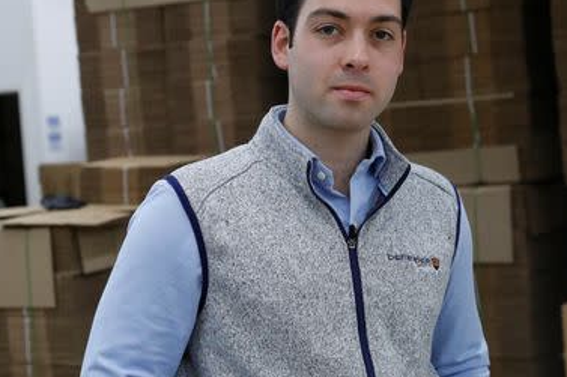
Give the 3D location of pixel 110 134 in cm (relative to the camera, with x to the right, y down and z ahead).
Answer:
(-77, -24, 630)

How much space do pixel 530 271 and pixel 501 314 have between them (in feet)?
0.68

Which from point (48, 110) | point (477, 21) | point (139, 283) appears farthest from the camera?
point (48, 110)

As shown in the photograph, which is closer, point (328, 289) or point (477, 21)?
point (328, 289)

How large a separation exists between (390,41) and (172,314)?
0.48 metres

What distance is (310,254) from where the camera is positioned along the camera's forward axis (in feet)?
6.34

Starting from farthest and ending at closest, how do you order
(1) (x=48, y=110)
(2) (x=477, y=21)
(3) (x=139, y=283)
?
1. (1) (x=48, y=110)
2. (2) (x=477, y=21)
3. (3) (x=139, y=283)

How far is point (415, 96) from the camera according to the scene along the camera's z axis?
5703mm

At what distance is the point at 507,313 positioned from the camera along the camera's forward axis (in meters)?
5.63

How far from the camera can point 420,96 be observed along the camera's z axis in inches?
224

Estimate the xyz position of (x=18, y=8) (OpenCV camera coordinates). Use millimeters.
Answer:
(-1961, -1336, 10561)

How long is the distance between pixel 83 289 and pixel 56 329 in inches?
7.4

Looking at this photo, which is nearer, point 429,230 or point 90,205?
point 429,230

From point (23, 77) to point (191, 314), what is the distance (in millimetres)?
8909

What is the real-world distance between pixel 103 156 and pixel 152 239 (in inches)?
178

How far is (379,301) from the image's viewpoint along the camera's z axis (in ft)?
6.44

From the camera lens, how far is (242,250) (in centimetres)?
192

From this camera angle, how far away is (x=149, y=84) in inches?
244

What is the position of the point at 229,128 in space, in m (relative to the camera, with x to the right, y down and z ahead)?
(-0.23, -0.25, 6.03)

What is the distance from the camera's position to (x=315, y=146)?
2012mm

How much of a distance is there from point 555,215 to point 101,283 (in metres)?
1.88

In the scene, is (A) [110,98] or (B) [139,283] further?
(A) [110,98]

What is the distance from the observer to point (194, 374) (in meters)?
2.00
